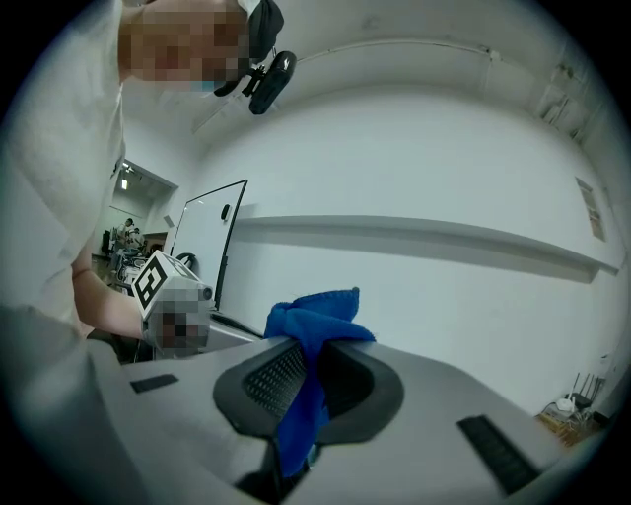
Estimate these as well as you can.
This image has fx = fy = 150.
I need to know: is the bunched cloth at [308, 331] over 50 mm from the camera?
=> yes
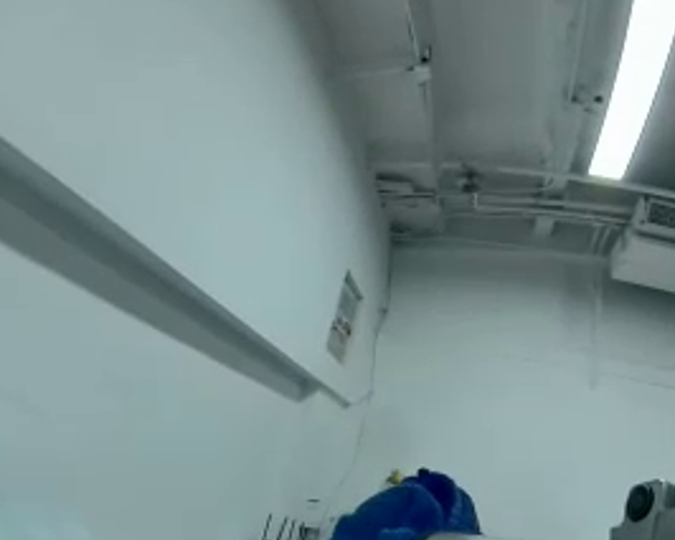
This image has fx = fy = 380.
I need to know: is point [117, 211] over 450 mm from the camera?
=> yes
